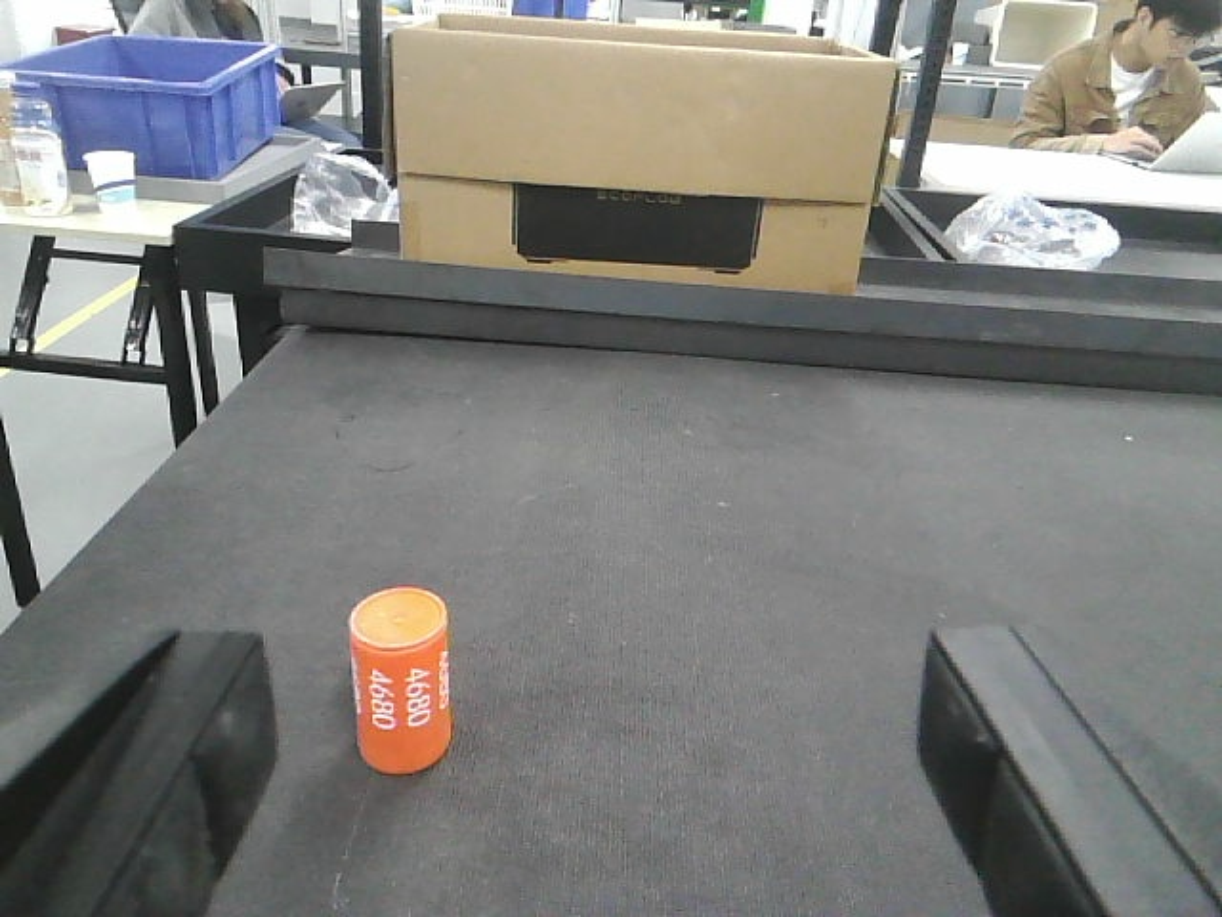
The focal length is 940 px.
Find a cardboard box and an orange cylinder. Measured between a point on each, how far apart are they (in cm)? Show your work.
Cardboard box: pixel (566, 148), depth ≈ 90.1 cm
Orange cylinder: pixel (401, 625), depth ≈ 44.6 cm
Offset across the image ≈ 36.1 cm
Depth offset = 90.1 - 44.6 = 45.5 cm
Straight-line distance = √(offset across the image² + depth offset²) = √(36.1² + 45.5²) = 58.1 cm
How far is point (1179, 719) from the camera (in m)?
0.540
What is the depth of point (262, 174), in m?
1.689
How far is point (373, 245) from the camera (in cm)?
120.4
